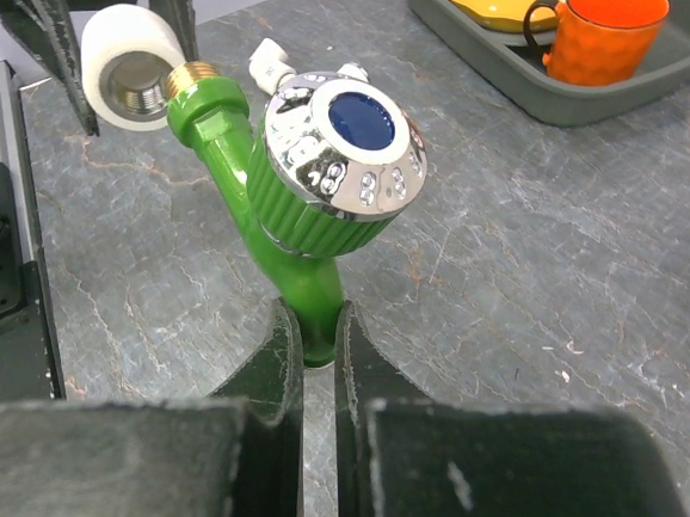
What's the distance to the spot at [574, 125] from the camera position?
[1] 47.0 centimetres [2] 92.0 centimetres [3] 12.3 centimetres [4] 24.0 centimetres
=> [1]
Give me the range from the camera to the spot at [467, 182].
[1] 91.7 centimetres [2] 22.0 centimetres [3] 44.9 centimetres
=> [3]
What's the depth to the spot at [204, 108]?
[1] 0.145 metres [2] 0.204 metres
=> [1]
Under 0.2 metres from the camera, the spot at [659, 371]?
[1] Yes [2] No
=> [2]
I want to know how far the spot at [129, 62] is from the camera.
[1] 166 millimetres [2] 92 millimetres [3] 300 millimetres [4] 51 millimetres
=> [1]
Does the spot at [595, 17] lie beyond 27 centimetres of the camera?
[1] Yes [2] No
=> [1]
